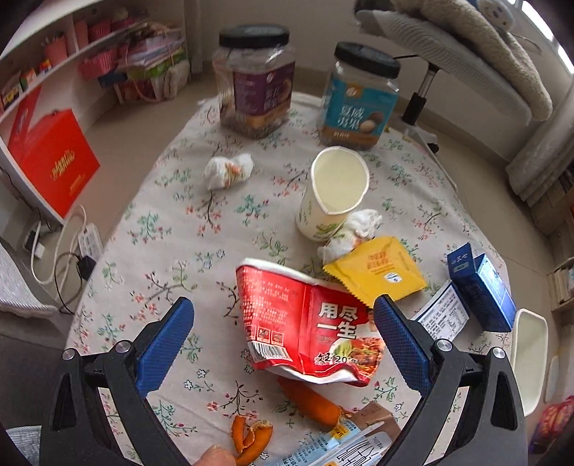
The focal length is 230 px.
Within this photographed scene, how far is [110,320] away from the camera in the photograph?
17.1cm

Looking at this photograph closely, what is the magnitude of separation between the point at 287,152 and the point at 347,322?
0.235 metres

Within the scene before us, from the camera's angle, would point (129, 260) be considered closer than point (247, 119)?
Yes

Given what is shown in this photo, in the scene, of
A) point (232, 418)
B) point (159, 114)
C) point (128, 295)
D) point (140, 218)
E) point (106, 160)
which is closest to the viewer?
point (232, 418)

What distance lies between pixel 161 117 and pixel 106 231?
560mm

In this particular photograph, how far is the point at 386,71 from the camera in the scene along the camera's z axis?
207mm

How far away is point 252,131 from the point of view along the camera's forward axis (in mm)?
305

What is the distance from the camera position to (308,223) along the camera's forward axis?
0.215 m

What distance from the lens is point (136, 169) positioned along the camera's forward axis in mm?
610

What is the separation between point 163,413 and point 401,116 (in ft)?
2.955

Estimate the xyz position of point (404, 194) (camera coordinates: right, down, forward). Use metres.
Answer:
(0.170, -0.056, 0.293)

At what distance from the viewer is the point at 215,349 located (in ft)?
0.585

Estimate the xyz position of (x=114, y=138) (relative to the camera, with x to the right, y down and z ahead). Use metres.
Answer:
(-0.729, -0.407, 0.689)

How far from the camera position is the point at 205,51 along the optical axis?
862 mm

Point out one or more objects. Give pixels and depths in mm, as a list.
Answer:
- sausage [309, 401]: 150 mm
- paper cup [332, 192]: 189 mm
- crushed red noodle cup [306, 324]: 160 mm
- yellow packet [376, 272]: 197 mm

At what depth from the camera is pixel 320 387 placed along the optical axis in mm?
171

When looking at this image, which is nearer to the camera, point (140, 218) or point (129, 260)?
point (129, 260)

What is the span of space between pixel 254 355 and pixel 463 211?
1.531 ft
